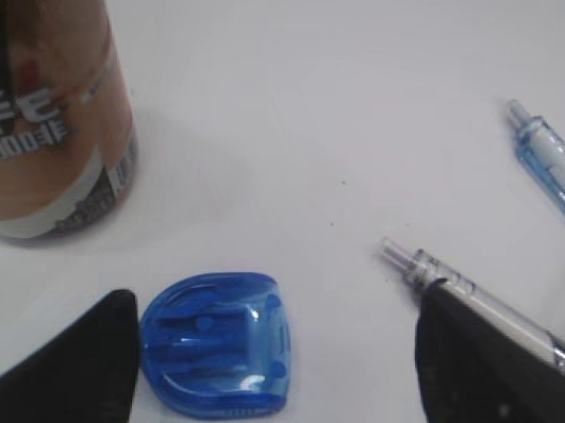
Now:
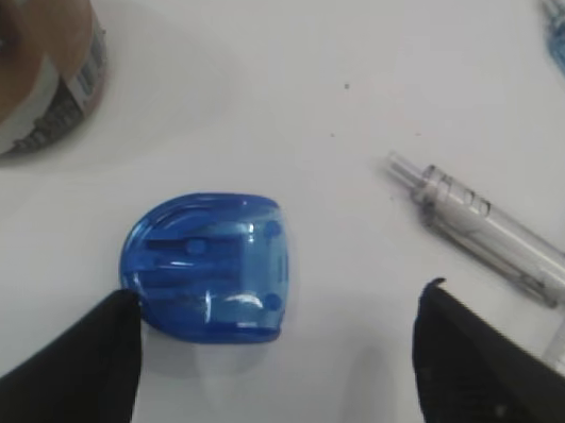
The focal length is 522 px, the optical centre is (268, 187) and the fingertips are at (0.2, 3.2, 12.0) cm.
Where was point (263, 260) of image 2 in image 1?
[266, 332]
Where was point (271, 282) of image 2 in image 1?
[275, 352]
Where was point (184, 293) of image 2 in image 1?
[195, 367]
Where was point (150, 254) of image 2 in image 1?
[163, 331]
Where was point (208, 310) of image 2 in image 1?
[217, 381]
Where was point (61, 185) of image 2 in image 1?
[88, 265]
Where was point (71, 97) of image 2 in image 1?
[109, 184]
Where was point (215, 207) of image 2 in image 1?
[220, 285]
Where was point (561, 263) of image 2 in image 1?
[543, 339]
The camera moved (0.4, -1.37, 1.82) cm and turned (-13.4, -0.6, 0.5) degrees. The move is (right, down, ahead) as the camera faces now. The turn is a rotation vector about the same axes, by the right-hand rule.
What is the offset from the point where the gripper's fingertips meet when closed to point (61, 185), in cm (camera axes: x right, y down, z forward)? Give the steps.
Same point in image 1: (88, 265)
Lens distortion: small
Corrected for the turn = (88, 265) rotated by (13.4, 0.6, -0.5) degrees = (96, 144)
Shift in y = 144 - 185 = -41 px
Pixels from centre = 144 - 187 = -43 px
Depth = (focal length * move down - pixels from centre * move ahead) / shift = (522 * (-1.37) - (-43) * 1.82) / (-41) = (-715.14 - (-78.26)) / (-41) = -636.88 / (-41) = 15.5 cm
Right of the camera = (x - centre x) * depth / focal length = (61 - 268) * 15.5 / 522 = -6.1 cm
Down from the camera = (y - centre y) * depth / focal length = (185 - 187) * 15.5 / 522 = -0.1 cm
Offset = (right, down, depth) - fingertips = (-6.1, -0.1, 15.5) - (0.2, 3.2, 12.0) = (-6.3, -3.3, 3.5) cm
Between the fingers? no
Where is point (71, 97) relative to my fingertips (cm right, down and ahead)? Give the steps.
Same point in image 1: (109, 184)
Lens distortion: small
Corrected for the turn = (109, 184) rotated by (13.4, 0.6, -0.5) degrees = (110, 61)
Shift in x = 110 - 71 = 39 px
Pixels from centre = 110 - 268 = -158 px
Depth = (focal length * move right - pixels from centre * move ahead) / shift = (522 * 0.4 - (-158) * 1.82) / 39 = (208.8 - (-287.56)) / 39 = 496.36 / 39 = 12.7 cm
Right of the camera = (x - centre x) * depth / focal length = (71 - 268) * 12.7 / 522 = -4.8 cm
Down from the camera = (y - centre y) * depth / focal length = (97 - 187) * 12.7 / 522 = -2.2 cm
Offset = (right, down, depth) - fingertips = (-4.8, -2.2, 12.7) - (0.2, 3.2, 12.0) = (-5.0, -5.4, 0.7) cm
Between the fingers? no
